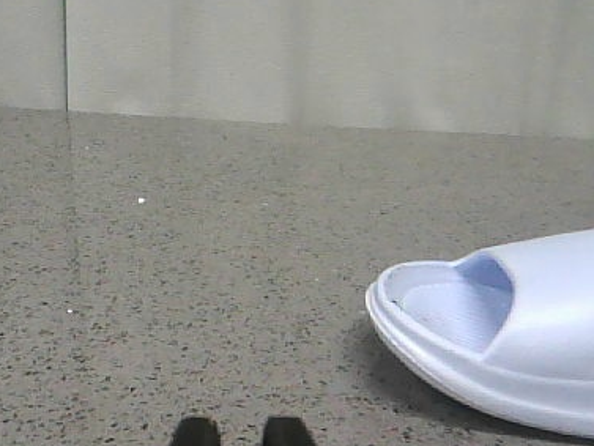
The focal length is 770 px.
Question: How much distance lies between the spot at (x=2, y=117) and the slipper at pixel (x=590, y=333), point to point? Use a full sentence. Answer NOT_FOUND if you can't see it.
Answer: From the spot at (x=2, y=117) to the slipper at pixel (x=590, y=333) it is 18.4 inches.

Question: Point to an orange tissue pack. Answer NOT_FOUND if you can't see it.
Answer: NOT_FOUND

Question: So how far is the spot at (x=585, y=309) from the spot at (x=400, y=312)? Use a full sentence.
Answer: distance from the spot at (x=585, y=309) to the spot at (x=400, y=312) is roughly 2.3 inches

